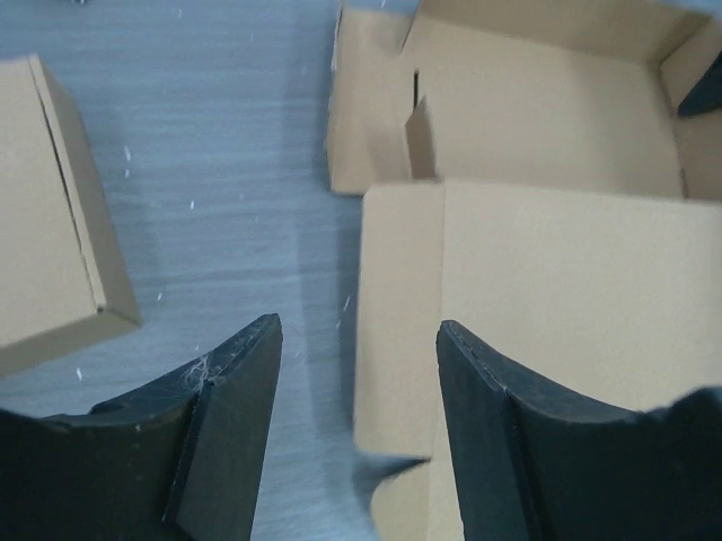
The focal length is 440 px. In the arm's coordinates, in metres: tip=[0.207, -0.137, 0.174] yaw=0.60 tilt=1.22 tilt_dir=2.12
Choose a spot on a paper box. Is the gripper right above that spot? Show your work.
Paper box: pixel (542, 293)
Going straight down, the gripper lands at: (323, 373)
Gap right in the image ≈ 0.130 m
Gap up in the image ≈ 0.045 m
Image right, in the arm's axes = (cos(yaw), sin(yaw)) = (cos(0.60), sin(0.60)) = (0.825, 0.565)
Image up, in the arm's axes = (-sin(yaw), cos(yaw)) = (-0.565, 0.825)
Move = gap right × image right + gap up × image up = 0.130 × (0.825, 0.565) + 0.045 × (-0.565, 0.825) = (0.082, 0.111) m
Target = tip + move = (0.207, -0.137) + (0.082, 0.111) = (0.289, -0.026) m
Distance to move = √(0.082² + 0.111²) = 0.138 m
Lined up (within 0.02 m)? 0.138 ≥ 0.02, so no
